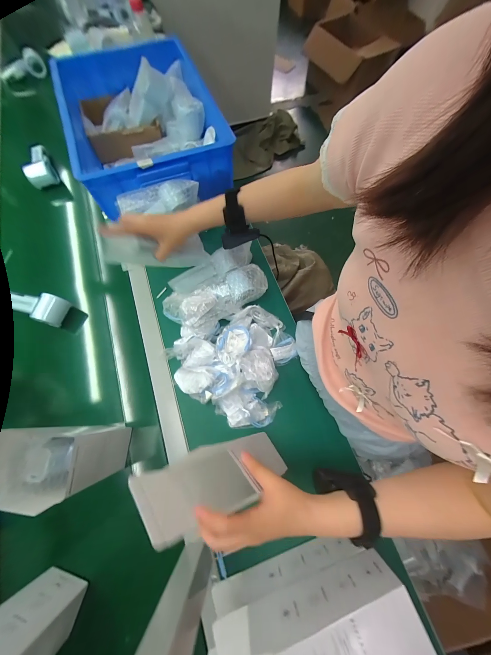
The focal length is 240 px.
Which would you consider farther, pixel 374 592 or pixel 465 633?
pixel 465 633

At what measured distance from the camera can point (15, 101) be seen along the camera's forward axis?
2.759 feet

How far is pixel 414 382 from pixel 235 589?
0.422m

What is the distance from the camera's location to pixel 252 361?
463 mm

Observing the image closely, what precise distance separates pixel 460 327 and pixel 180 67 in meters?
0.873

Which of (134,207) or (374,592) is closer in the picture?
(374,592)

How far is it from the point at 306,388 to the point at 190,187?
493 millimetres

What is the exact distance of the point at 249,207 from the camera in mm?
385

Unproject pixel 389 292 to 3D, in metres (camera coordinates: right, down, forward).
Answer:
(0.115, -0.028, 0.187)

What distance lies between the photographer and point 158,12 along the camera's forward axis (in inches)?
33.50

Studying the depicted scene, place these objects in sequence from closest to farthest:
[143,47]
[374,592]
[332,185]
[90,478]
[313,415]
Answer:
[332,185] → [374,592] → [90,478] → [313,415] → [143,47]

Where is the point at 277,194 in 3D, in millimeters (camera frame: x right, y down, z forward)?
(50, -209, 369)

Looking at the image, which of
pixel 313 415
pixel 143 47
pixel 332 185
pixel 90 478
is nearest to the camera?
pixel 332 185

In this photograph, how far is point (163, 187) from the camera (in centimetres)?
50.4

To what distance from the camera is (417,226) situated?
139 millimetres

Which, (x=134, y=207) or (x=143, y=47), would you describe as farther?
(x=143, y=47)

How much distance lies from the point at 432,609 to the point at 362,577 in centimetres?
89.0

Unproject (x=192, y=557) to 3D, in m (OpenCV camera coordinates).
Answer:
(-0.071, 0.309, 0.316)

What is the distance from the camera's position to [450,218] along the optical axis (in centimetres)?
12.9

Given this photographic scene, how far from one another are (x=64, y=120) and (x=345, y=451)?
3.031 ft

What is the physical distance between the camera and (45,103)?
0.853 metres

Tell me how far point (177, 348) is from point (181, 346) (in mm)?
10

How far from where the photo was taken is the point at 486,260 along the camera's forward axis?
128 millimetres
